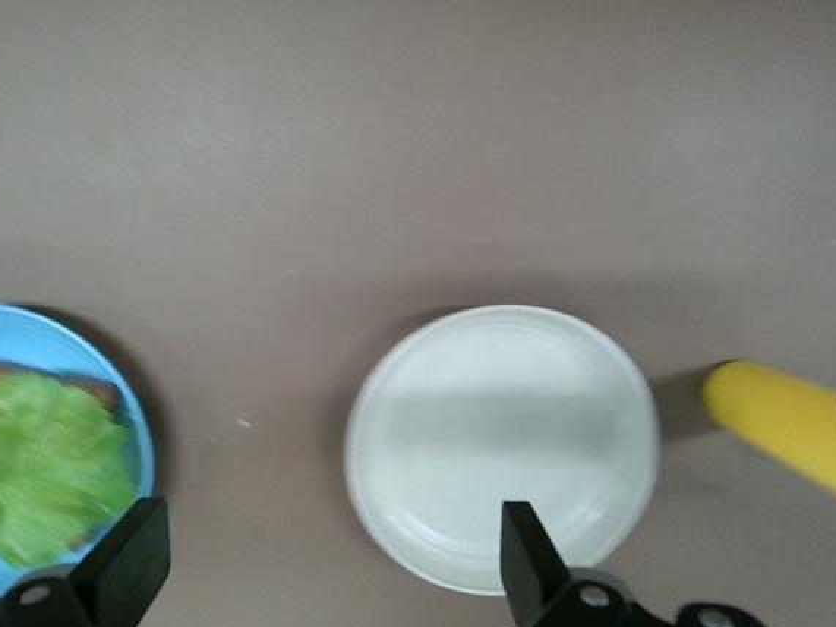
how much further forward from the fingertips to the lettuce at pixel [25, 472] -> ~6.8 inches.
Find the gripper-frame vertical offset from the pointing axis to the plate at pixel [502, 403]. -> Down 1.1 inches.
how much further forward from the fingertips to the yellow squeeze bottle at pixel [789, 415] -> ~5.7 inches.
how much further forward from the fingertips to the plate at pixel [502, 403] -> ~8.2 inches.
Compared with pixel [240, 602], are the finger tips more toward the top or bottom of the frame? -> Top.
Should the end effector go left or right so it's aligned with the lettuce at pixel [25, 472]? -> Left.
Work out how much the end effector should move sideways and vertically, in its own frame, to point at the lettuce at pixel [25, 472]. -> Left 8.0 inches; down 2.4 inches.
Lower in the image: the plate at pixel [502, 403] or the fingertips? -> The fingertips.
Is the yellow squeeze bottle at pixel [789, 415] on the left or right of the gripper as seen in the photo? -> Right.
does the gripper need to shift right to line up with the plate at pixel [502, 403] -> Yes.
